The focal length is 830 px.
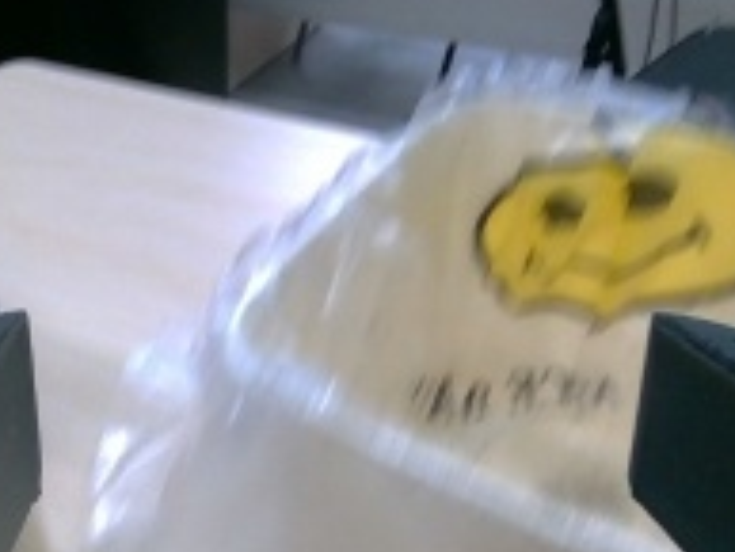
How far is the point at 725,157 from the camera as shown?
265 mm

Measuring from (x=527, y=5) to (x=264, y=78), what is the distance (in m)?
0.677

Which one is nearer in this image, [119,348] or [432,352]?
[432,352]

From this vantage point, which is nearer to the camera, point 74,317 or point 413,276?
point 413,276

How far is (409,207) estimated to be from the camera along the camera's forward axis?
0.293m

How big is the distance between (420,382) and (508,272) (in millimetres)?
57

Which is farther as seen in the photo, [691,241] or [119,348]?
[119,348]

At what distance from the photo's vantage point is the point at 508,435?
33.8 cm

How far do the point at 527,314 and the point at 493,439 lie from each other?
0.054 m

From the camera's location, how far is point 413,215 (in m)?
0.296

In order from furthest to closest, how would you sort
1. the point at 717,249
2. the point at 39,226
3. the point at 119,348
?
the point at 39,226
the point at 119,348
the point at 717,249

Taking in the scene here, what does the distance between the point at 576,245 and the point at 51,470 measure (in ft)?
0.766

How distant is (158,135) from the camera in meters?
0.579

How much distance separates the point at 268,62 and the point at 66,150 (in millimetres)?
1609

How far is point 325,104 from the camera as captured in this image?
6.317ft

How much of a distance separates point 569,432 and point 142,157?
1.143 feet

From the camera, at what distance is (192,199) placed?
0.514 m

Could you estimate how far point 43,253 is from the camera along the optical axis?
46.8 centimetres

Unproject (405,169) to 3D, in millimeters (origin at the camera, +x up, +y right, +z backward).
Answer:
(35, 12, -281)

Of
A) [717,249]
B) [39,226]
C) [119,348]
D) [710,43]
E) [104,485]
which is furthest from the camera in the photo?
[710,43]

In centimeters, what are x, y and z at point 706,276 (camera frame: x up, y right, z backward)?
(0.0, 11.0, -28.8)

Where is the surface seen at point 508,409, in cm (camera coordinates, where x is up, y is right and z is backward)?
(-5.4, 5.5, -34.0)

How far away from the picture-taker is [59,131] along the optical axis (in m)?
0.585
